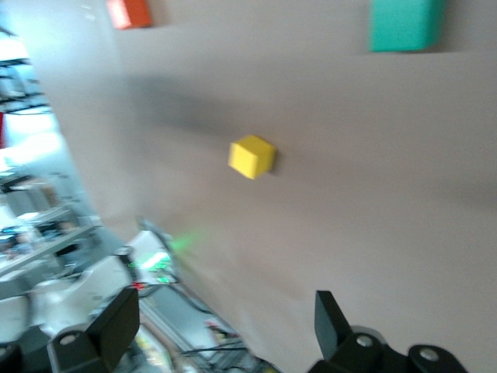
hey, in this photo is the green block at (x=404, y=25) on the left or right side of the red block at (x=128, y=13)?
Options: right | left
right
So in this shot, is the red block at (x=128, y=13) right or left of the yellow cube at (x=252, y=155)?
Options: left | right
left
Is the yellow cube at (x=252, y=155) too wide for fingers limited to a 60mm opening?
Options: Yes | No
Yes
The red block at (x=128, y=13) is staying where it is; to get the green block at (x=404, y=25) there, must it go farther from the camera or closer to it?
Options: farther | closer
farther
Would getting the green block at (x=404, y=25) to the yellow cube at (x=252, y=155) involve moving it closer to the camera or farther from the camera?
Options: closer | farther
farther
